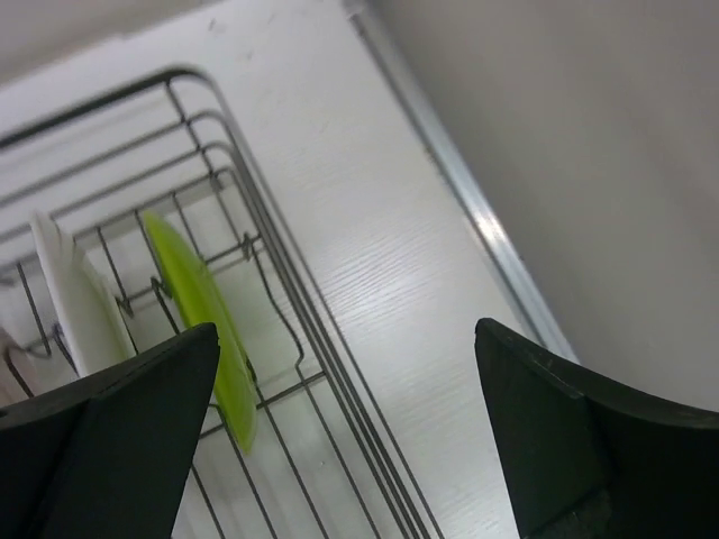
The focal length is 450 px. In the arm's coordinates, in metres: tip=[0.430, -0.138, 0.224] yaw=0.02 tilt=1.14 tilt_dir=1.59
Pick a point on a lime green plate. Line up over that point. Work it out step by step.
Lime green plate: pixel (185, 274)
Where the gripper would land: (356, 364)
Offset right in the image ≈ -0.073 m
Offset up in the image ≈ 0.031 m
Image right, in the arm's axes = (cos(yaw), sin(yaw)) = (cos(0.02), sin(0.02)) = (1.000, 0.020)
Image up, in the arm's axes = (-sin(yaw), cos(yaw)) = (-0.020, 1.000)
Move = offset right × image right + offset up × image up = -0.073 × (1.000, 0.020) + 0.031 × (-0.020, 1.000) = (-0.074, 0.030) m
Goal = tip + move = (0.430, -0.138) + (-0.074, 0.030) = (0.356, -0.108) m
Distance to move = √((-0.074)² + 0.030²) = 0.080 m
Lined up before the move (within 0.02 m)? 0.080 ≥ 0.02, so no
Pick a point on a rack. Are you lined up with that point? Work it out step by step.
Rack: pixel (163, 128)
Where the gripper would land: (356, 364)
Offset right in the image ≈ -0.155 m
Offset up in the image ≈ 0.188 m
Image right, in the arm's axes = (cos(yaw), sin(yaw)) = (cos(0.02), sin(0.02)) = (1.000, 0.020)
Image up, in the arm's axes = (-sin(yaw), cos(yaw)) = (-0.020, 1.000)
Move = offset right × image right + offset up × image up = -0.155 × (1.000, 0.020) + 0.188 × (-0.020, 1.000) = (-0.159, 0.185) m
Goal = tip + move = (0.430, -0.138) + (-0.159, 0.185) = (0.271, 0.047) m
Distance to move = √((-0.159)² + 0.185²) = 0.244 m
Lined up (within 0.02 m)? 0.244 ≥ 0.02, so no
